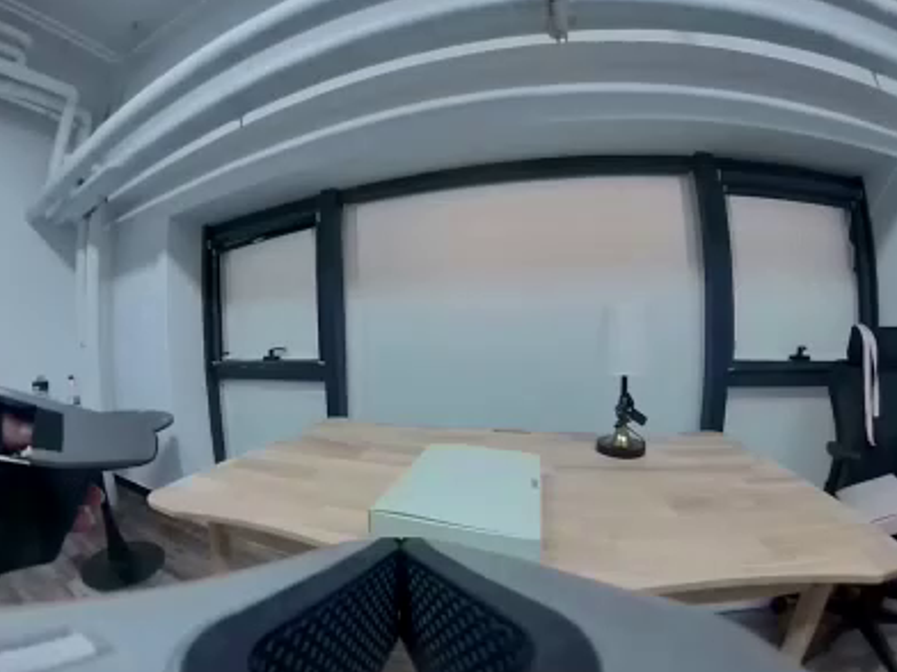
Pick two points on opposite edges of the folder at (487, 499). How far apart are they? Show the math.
True size ≈ 23.5 cm
Edges: (395, 485), (542, 508)
Size in pixels = √((542 − 395)² + (508 − 485)²) = 149 px
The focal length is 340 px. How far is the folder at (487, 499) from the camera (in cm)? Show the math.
Distance = focal length × true size ÷ size in pixels = 340 × 23.5 ÷ 149 = 53.6 cm
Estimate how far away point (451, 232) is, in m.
1.424
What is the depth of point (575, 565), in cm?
40.0
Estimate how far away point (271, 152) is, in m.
1.339
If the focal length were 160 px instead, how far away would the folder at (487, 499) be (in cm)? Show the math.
Distance = focal length × true size ÷ size in pixels = 160 × 23.5 ÷ 149 = 25.2 cm
